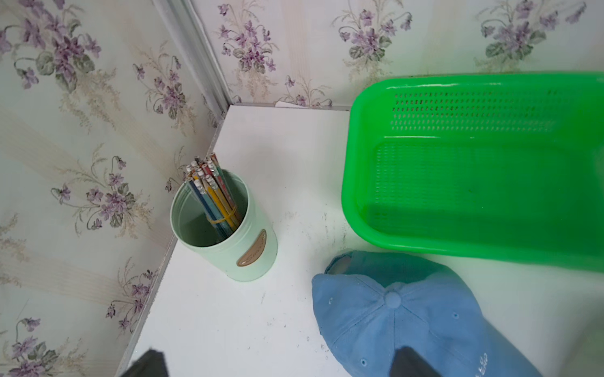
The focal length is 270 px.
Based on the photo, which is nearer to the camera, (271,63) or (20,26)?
(20,26)

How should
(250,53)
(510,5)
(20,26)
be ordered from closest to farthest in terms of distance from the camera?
1. (20,26)
2. (510,5)
3. (250,53)

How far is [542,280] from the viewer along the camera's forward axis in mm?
383

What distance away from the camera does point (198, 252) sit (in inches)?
12.11

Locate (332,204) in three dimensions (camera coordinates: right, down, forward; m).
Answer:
(0.050, 0.028, 0.477)

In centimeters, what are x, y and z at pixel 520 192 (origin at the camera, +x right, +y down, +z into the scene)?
(32.6, 0.8, 44.1)

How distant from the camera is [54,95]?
1.046 ft

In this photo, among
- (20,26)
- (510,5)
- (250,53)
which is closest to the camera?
(20,26)

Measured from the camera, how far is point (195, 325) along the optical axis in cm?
40.8

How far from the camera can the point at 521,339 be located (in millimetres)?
355

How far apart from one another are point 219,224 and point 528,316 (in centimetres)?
41.3

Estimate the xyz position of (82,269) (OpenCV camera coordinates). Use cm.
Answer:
(-32.2, 11.1, 36.7)

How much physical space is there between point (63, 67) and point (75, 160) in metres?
0.109

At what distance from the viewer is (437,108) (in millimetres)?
472

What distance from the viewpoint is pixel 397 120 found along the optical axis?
1.631 ft

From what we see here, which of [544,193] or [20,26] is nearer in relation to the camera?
[20,26]

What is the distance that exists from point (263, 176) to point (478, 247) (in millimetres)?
351

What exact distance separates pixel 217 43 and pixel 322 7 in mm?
224

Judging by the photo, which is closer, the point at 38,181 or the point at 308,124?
the point at 38,181

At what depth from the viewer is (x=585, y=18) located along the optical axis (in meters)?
0.417

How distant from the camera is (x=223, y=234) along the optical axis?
1.196 ft

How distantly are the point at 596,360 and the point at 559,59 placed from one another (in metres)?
0.395

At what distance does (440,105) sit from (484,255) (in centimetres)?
24.3
